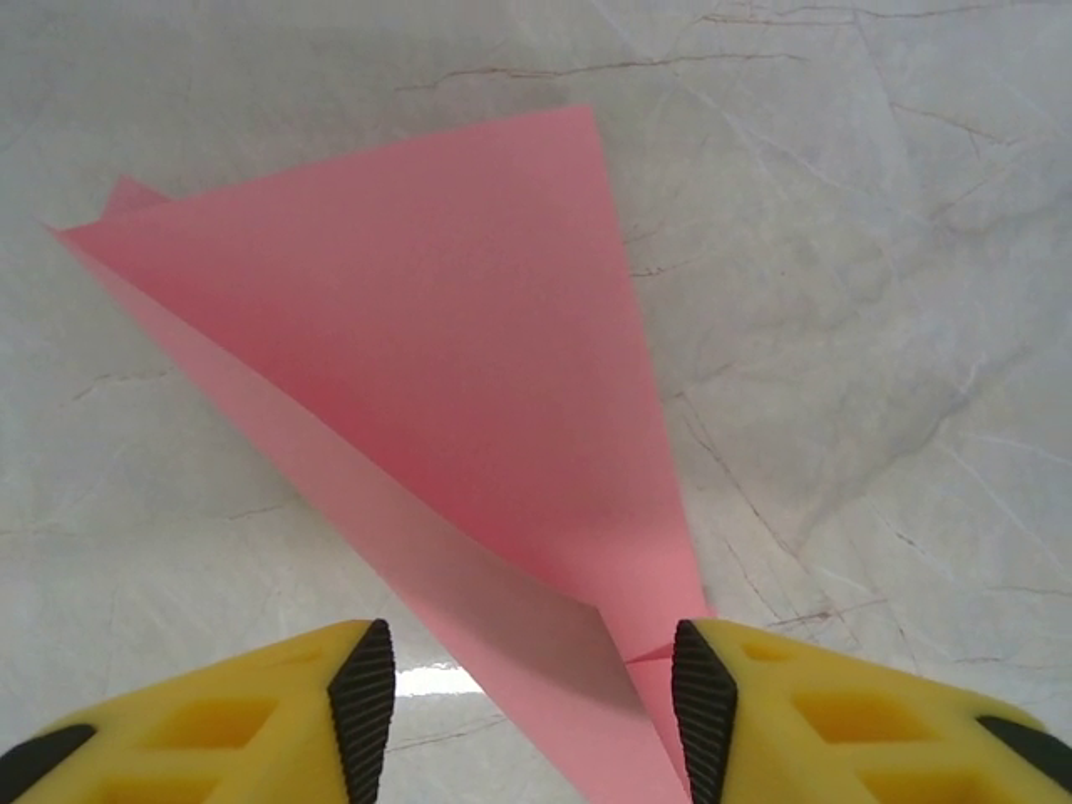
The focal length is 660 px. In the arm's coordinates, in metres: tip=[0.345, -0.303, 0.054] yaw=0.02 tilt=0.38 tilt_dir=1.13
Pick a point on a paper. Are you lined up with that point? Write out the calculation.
Paper: at (411, 319)
Spot straight below the gripper: (501, 570)
Offset right in the image ≈ -0.015 m
Offset up in the image ≈ 0.047 m
Image right, in the arm's axes = (cos(yaw), sin(yaw)) = (cos(0.02), sin(0.02)) = (1.000, 0.020)
Image up, in the arm's axes = (-sin(yaw), cos(yaw)) = (-0.020, 1.000)
Move = offset right · image right + offset up · image up = -0.015 · (1.000, 0.020) + 0.047 · (-0.020, 1.000) = (-0.016, 0.047) m
New position = tip + move = (0.345, -0.303) + (-0.016, 0.047) = (0.329, -0.256) m
Distance to move = √((-0.016)² + 0.047²) = 0.050 m
Lined up (within 0.02 m)? 0.050 ≥ 0.02, so no
